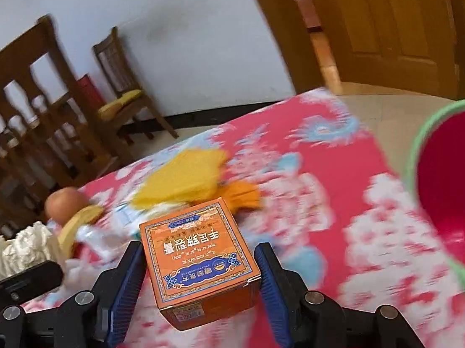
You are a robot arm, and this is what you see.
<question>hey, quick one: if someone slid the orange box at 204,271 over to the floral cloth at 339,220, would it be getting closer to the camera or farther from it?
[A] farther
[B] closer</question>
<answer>[A]</answer>
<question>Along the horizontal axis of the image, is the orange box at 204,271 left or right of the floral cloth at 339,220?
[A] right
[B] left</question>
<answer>[B]</answer>
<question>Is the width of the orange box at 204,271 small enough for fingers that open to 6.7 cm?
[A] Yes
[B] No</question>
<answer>[A]</answer>
